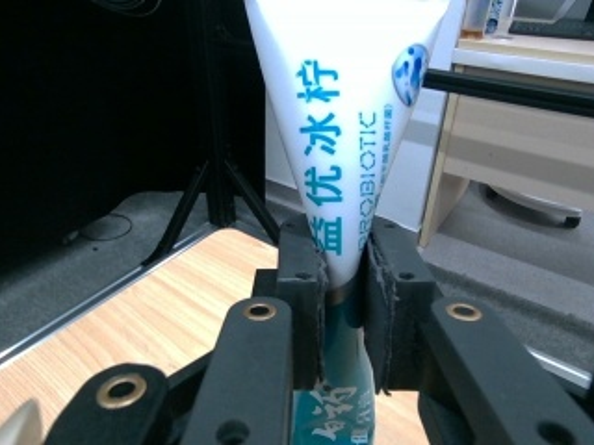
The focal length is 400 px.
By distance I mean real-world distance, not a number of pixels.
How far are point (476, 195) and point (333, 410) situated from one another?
1.931m

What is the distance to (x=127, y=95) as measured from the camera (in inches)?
55.07

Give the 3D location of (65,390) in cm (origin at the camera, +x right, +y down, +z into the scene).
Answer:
(-21.2, 15.4, 37.0)

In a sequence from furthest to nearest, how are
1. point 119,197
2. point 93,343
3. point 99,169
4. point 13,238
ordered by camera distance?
point 119,197, point 99,169, point 13,238, point 93,343

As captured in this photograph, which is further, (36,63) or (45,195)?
(45,195)

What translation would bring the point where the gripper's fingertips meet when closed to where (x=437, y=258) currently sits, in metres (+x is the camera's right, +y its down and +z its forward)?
(0.505, 0.126, 1.364)

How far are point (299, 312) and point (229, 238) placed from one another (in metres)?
0.500

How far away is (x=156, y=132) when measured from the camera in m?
1.559

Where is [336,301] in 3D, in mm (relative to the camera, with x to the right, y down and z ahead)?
(9, 18, 93)

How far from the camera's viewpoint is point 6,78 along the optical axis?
43.41 inches

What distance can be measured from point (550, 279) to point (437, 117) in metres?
0.691

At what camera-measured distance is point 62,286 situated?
4.495 ft

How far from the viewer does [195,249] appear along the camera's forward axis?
1.794 ft

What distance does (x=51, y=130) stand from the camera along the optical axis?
1.251 m

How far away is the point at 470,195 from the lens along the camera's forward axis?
6.055ft

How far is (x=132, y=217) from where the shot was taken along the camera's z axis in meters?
1.719

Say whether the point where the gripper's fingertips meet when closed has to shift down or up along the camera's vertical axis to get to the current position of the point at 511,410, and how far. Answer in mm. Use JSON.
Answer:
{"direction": "down", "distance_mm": 17}

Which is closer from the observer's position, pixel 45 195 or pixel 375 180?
pixel 375 180

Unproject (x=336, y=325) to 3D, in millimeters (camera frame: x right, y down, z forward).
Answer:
(9, 24, 94)

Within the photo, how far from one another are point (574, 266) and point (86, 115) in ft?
5.805

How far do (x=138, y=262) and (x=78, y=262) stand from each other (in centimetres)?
21.4

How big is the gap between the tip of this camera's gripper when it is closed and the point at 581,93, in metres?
0.921

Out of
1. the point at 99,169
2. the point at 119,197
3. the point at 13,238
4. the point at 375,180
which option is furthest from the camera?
the point at 119,197

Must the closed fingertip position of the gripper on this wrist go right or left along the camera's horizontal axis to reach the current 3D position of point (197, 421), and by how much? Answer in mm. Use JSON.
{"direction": "left", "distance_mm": 22}

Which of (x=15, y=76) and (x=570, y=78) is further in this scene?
(x=15, y=76)

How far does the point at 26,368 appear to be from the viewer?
38.9 cm

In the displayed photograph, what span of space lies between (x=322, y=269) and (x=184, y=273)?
1.473 feet
